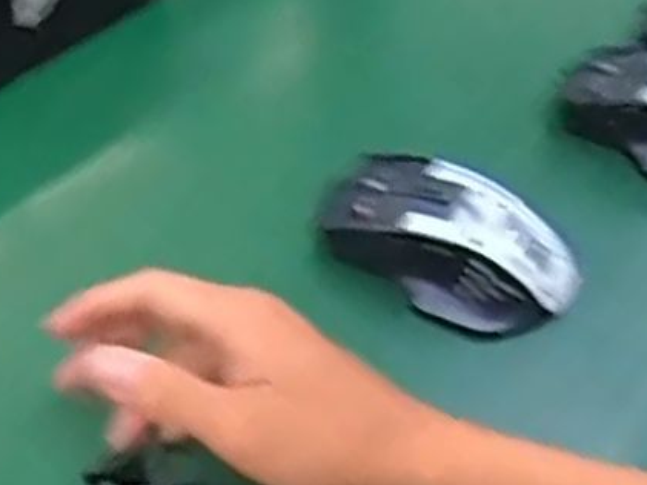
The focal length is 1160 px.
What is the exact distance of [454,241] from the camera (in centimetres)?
50.8

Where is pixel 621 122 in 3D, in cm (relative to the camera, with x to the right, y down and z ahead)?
(14.9, -6.1, 59.6)

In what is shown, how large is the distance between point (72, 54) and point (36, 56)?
0.82 inches

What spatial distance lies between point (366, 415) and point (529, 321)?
141 mm

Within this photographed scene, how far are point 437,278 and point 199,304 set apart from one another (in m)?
0.13

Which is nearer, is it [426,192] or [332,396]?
[332,396]

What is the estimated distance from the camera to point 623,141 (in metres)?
0.60

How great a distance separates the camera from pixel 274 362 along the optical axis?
1.335 feet

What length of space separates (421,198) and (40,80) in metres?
0.25

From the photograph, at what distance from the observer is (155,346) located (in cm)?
43.2

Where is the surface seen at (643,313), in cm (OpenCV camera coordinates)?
(15.3, 3.4, 57.2)

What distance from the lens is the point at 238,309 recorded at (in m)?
0.43

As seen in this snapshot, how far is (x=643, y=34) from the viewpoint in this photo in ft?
2.12

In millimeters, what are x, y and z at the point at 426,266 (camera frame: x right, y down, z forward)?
(45, 10, 519)

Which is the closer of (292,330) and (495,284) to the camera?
(292,330)

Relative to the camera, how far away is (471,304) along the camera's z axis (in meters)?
0.52

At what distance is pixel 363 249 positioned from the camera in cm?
53.2

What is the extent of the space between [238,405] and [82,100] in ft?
1.03

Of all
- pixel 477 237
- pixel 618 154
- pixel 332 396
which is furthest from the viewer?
pixel 618 154

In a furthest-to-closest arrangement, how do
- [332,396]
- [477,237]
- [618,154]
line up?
[618,154]
[477,237]
[332,396]

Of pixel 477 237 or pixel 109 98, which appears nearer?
pixel 477 237

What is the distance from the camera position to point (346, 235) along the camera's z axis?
1.738ft

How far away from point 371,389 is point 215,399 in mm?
57
